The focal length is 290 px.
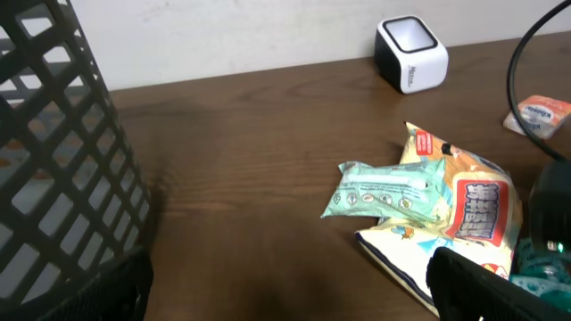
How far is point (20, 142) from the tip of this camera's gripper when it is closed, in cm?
16.1

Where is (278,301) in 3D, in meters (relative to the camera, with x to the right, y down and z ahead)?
(-0.008, 0.130, 0.266)

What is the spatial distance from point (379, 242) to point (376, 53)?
40.9cm

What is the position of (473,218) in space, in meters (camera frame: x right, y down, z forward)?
(0.168, 0.052, 0.261)

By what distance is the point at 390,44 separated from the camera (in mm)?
470

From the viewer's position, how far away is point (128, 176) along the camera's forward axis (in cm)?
26.0

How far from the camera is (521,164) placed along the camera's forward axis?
35.7 centimetres

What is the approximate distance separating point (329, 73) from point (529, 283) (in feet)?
1.449

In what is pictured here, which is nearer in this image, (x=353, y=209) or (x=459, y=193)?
(x=459, y=193)

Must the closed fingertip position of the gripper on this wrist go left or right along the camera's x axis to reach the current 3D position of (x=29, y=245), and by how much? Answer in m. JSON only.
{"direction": "left", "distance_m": 0.142}

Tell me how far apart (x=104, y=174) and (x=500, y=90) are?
0.569 meters

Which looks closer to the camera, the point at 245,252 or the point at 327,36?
the point at 245,252

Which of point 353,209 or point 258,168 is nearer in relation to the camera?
point 353,209

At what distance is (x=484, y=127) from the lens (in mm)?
413

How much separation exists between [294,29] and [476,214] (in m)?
0.447

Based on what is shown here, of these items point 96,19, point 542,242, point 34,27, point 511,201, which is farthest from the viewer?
point 96,19

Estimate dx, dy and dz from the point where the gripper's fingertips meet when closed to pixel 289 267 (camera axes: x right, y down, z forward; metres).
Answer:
(0.003, 0.072, 0.195)

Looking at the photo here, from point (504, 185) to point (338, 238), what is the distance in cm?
16.4

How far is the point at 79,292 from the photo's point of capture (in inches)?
2.62

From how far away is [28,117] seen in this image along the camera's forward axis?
0.518ft

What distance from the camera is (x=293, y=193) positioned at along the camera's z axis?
357 mm

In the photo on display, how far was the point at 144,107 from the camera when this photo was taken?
53.7 cm

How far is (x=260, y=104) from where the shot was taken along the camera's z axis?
0.506 metres

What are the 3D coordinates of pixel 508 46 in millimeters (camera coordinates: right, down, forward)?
(446, -231, 578)

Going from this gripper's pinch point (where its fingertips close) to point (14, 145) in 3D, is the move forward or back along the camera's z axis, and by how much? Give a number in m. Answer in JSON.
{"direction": "forward", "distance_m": 0.057}

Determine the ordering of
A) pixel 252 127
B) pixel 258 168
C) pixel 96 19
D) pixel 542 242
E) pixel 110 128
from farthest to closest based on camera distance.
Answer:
pixel 96 19 → pixel 252 127 → pixel 258 168 → pixel 110 128 → pixel 542 242

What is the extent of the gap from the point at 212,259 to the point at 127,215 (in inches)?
3.80
